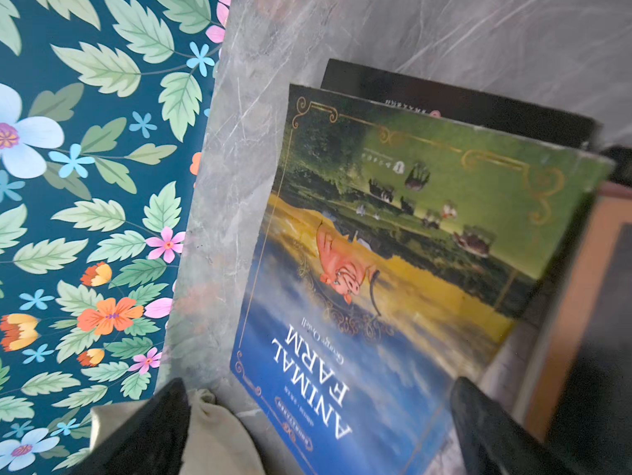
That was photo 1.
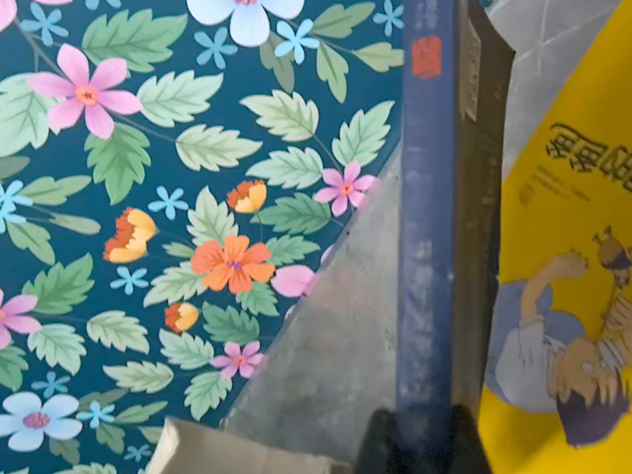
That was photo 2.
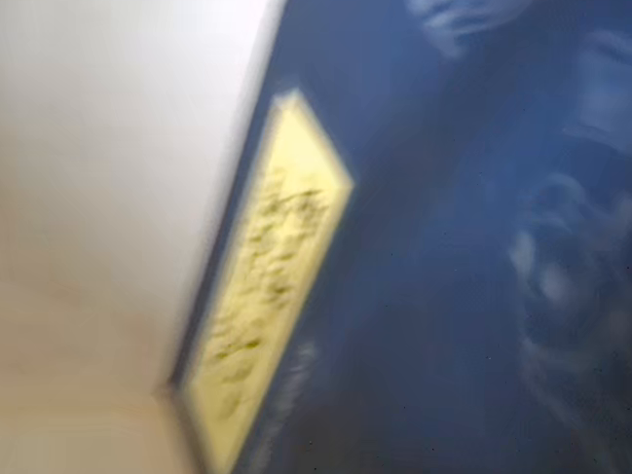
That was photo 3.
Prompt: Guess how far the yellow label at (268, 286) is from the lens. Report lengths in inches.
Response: The depth of the yellow label at (268, 286) is 6.2 inches.

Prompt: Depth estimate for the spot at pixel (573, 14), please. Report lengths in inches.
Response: The camera sees the spot at pixel (573, 14) at a depth of 3.5 inches.

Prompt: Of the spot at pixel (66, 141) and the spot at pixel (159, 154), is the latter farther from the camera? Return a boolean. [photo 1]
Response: true

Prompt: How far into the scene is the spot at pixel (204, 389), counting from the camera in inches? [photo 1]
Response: In camera coordinates, the spot at pixel (204, 389) has a depth of 14.3 inches.

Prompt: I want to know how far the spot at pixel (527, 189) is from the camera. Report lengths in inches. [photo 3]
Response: The spot at pixel (527, 189) has a depth from the camera of 3.7 inches.

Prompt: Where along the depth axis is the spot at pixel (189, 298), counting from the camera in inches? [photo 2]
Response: The spot at pixel (189, 298) appears at a camera distance of 22.6 inches.

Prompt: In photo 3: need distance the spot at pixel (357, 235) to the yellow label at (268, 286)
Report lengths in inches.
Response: distance from the spot at pixel (357, 235) to the yellow label at (268, 286) is roughly 1.5 inches

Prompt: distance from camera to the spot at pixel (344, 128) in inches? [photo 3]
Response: Along the camera's viewing axis, the spot at pixel (344, 128) is 5.1 inches out.

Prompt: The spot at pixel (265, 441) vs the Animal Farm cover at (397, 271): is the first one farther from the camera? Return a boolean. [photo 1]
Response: true

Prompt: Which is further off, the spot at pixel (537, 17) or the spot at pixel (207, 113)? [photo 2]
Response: Looking at the spot at pixel (537, 17) and the spot at pixel (207, 113), the one further back is the spot at pixel (207, 113).

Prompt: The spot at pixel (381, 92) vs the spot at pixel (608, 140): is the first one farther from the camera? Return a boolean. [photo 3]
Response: true

